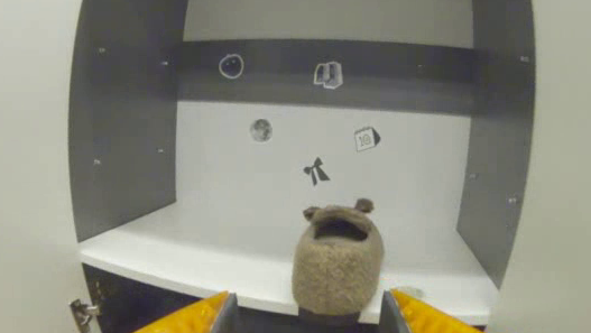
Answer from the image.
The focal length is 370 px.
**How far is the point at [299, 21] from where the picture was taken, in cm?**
approx. 53 centimetres

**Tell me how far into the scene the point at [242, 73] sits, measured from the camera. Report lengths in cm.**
approx. 57 centimetres

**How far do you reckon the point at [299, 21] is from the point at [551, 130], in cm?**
approx. 43 centimetres

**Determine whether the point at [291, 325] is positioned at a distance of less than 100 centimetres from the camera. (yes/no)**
yes

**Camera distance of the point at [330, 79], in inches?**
approx. 21 inches

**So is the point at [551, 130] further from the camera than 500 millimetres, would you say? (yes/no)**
no

